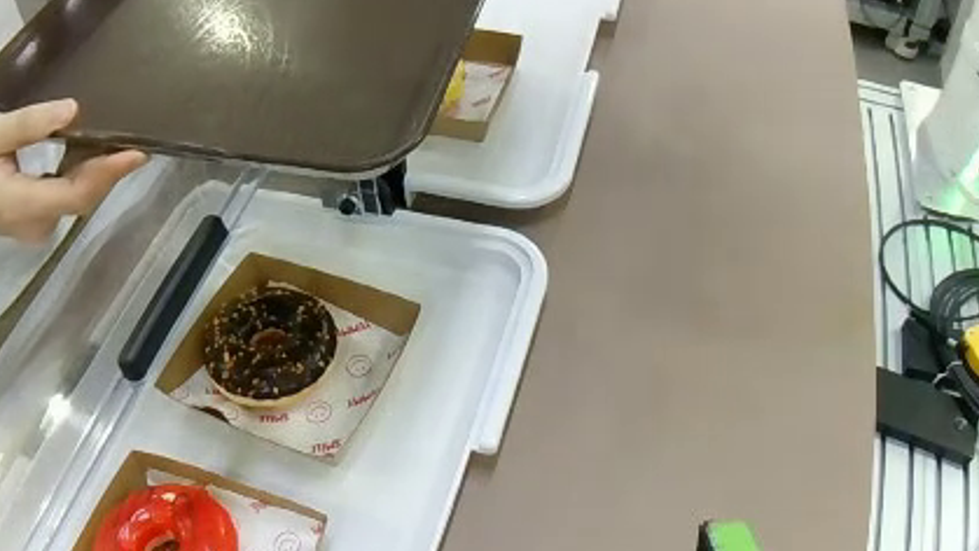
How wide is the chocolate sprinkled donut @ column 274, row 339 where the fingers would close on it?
8.9 centimeters
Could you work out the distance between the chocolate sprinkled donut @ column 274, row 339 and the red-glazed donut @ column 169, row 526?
14.9 centimeters
